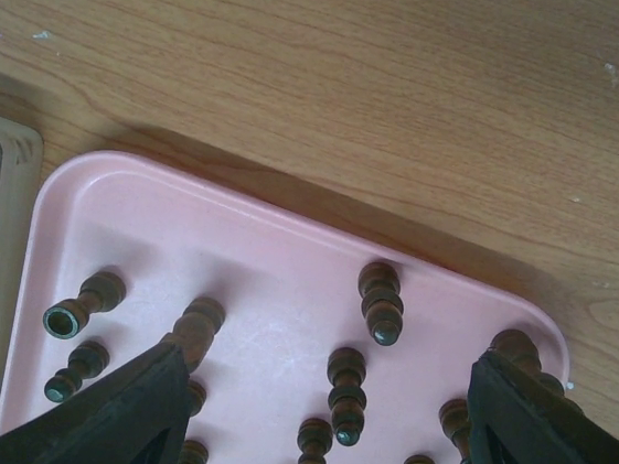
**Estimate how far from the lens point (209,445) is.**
~21 cm

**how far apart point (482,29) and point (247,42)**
~8 cm

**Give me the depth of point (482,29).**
~15 cm

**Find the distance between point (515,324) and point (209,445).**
~15 cm

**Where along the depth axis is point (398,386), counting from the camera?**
~19 cm

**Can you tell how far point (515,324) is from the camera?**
~17 cm

